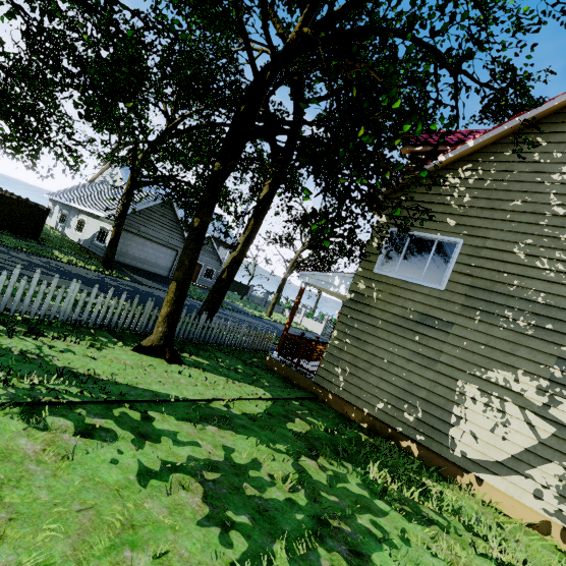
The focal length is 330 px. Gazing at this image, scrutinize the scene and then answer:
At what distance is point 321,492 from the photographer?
4674mm

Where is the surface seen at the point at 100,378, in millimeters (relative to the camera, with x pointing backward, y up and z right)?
(-5398, -1631, -3110)

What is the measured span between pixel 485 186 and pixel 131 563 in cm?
991

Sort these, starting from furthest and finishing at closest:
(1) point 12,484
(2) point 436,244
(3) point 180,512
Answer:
(2) point 436,244
(3) point 180,512
(1) point 12,484

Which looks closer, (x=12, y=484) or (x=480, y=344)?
(x=12, y=484)

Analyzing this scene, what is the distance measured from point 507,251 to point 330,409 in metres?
5.95

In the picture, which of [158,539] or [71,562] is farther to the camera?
[158,539]

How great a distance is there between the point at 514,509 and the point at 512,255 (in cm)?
541

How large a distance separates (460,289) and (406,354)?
2.10 meters

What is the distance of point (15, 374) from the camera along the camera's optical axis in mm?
4512

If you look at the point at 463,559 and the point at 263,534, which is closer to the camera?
the point at 263,534

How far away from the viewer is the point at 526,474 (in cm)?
656

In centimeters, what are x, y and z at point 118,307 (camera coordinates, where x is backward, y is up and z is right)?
(-852, -69, -438)

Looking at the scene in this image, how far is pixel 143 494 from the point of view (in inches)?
130

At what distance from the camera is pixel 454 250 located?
856cm

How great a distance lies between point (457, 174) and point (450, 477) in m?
7.56

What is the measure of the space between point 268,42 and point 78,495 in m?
9.19

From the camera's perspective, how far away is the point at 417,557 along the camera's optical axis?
395 centimetres

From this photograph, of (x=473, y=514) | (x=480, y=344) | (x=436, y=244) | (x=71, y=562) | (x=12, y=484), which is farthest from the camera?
(x=436, y=244)

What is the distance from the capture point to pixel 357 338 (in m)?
9.42

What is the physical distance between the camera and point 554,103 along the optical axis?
789 cm

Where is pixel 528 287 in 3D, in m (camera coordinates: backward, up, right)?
(-7.41, -0.13, 5.47)

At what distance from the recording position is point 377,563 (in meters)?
3.67
